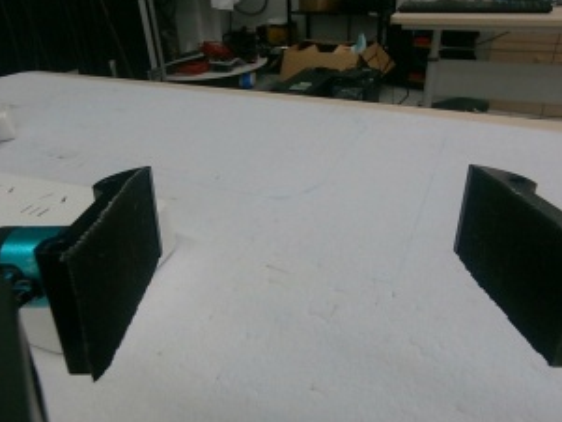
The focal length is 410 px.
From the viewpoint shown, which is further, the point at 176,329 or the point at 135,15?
the point at 135,15

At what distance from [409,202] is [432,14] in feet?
4.213

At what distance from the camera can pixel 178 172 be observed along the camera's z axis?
0.319 metres

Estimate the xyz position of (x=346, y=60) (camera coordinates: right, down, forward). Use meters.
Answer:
(0.400, -0.920, 2.485)

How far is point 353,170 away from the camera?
0.309 meters

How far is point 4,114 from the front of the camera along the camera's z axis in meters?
0.392

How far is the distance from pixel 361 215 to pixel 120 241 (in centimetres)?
19.1

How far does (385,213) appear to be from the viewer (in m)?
0.258

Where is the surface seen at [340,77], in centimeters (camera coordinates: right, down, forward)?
(26.8, -59.8, 181.9)

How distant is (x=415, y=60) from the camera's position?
274.1cm

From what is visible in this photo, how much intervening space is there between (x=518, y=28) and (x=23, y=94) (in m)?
1.281

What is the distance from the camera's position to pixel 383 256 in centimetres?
22.3

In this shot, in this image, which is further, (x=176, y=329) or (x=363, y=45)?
(x=363, y=45)

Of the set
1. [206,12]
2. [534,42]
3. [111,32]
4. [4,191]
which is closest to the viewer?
[4,191]

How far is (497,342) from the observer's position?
17.2cm

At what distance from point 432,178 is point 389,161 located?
0.039 meters

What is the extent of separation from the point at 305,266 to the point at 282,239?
0.027m

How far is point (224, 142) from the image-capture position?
366mm

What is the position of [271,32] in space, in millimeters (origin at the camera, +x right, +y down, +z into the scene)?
(-78, -1508, 3426)

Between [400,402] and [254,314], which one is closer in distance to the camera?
[400,402]

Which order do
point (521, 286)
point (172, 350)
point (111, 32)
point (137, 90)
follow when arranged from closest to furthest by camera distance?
point (521, 286), point (172, 350), point (137, 90), point (111, 32)

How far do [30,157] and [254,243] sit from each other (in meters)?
0.249

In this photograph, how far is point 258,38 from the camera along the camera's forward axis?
3.450 meters
